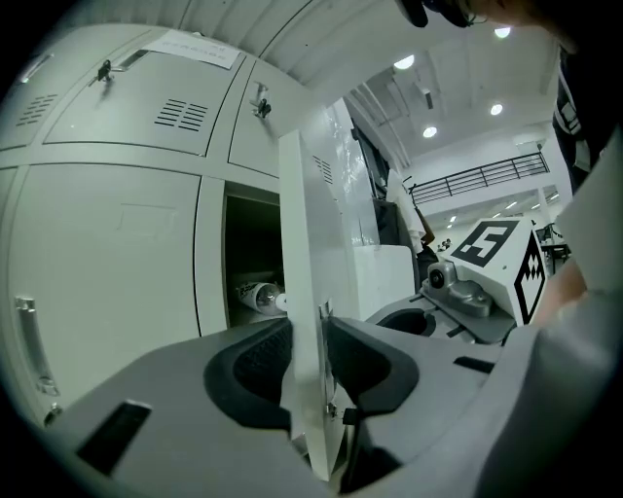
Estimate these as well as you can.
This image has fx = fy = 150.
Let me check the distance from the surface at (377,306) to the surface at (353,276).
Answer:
9.5 centimeters.
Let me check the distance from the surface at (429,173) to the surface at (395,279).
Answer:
701.7 centimeters.
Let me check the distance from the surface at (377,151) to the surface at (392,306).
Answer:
593.7 centimeters.
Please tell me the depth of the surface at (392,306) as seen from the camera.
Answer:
13.7 centimeters.
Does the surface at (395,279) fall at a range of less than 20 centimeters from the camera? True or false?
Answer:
False.
